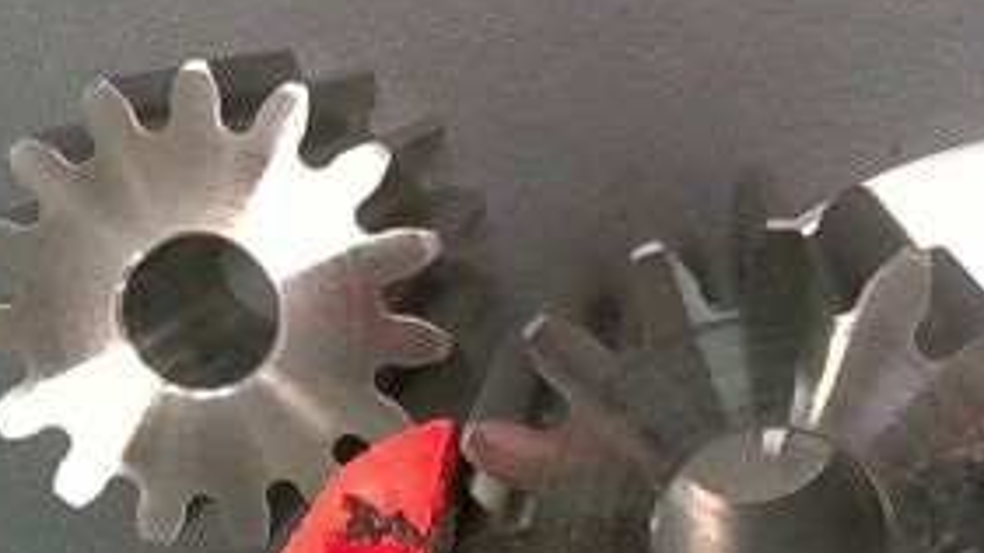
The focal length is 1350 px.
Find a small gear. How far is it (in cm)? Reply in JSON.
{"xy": [201, 320], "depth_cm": 14.4}
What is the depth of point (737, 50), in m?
0.16
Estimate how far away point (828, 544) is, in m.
0.09
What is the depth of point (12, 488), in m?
0.17
